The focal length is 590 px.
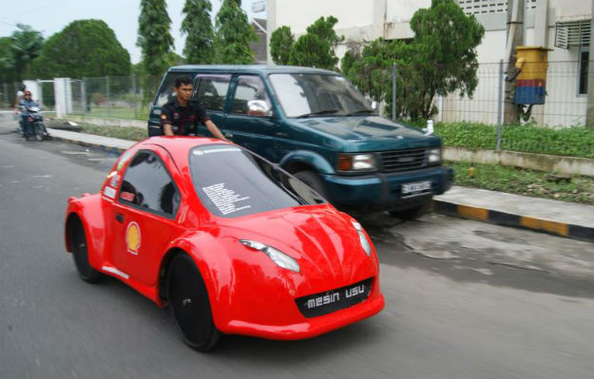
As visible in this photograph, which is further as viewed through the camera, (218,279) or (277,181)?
(277,181)

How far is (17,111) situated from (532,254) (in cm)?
1810

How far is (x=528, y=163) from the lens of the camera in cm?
1004

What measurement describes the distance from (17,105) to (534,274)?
18.8 m

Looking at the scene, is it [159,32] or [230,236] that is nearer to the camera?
[230,236]

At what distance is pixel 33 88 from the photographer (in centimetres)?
3656

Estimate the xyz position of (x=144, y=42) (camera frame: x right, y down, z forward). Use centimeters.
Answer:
(-782, -758, 3012)

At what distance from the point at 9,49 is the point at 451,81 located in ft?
164

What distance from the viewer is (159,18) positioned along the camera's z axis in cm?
2995

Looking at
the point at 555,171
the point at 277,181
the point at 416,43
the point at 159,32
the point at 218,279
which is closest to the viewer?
the point at 218,279

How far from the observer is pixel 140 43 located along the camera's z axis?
30312 millimetres

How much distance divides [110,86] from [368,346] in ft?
71.3

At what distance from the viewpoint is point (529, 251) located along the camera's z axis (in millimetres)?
6293

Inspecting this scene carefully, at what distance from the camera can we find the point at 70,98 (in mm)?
28453

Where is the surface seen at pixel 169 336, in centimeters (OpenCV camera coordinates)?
(-88, 101, 403)

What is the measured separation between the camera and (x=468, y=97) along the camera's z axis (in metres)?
11.3

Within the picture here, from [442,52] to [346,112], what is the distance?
5.08m

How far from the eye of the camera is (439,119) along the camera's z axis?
12250 mm

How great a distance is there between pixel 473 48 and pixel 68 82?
22.1 m

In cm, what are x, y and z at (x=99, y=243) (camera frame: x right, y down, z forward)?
(-163, 45, 483)

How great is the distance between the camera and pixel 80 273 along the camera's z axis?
5273 mm

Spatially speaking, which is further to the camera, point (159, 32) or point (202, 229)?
point (159, 32)

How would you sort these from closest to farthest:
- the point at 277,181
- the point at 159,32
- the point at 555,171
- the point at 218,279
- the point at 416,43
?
the point at 218,279, the point at 277,181, the point at 555,171, the point at 416,43, the point at 159,32
